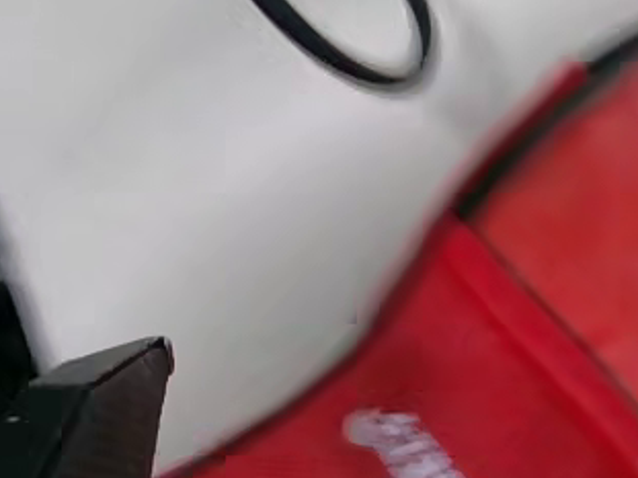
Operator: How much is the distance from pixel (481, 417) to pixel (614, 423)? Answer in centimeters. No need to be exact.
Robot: I'd say 3 centimeters.
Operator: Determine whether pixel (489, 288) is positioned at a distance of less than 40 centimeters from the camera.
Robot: Yes
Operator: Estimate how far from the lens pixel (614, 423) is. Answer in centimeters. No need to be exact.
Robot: Maybe 15 centimeters.
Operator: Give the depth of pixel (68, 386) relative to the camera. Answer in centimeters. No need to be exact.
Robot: The camera is 8 centimeters from pixel (68, 386).
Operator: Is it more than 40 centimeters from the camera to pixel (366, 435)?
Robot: No
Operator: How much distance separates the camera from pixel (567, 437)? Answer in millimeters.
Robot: The camera is 150 millimeters from pixel (567, 437).
